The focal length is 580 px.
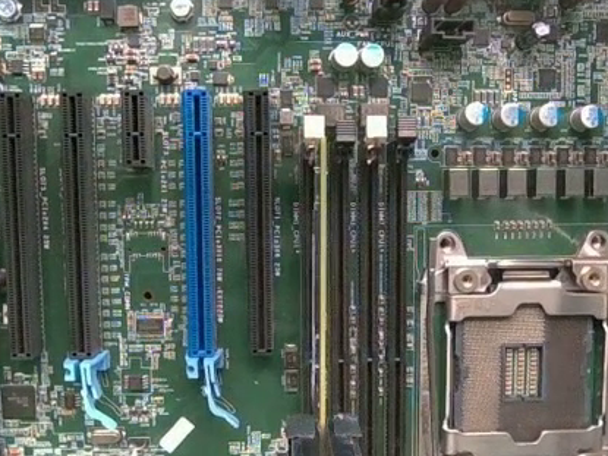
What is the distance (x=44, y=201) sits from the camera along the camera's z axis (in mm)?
200

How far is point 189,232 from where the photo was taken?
0.648 ft

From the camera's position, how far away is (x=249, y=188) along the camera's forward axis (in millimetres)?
201

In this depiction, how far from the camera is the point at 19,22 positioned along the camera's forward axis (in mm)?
198

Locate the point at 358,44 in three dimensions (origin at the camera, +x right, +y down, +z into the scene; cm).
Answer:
(1.9, -6.4, 20.6)

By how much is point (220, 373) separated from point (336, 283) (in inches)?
2.08

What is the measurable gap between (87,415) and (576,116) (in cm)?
20.5

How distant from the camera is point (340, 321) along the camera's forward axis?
206mm

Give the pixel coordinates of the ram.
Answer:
(323, 274)

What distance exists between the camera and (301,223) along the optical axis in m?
0.206

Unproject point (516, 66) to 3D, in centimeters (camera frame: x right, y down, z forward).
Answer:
(7.6, -5.8, 21.0)

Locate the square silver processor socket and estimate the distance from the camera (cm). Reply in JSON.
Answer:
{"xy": [526, 364], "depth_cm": 21.1}

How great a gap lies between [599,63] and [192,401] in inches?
7.54

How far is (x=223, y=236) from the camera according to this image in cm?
20.5

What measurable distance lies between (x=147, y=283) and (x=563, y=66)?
169 millimetres

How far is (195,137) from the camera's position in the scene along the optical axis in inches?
7.68
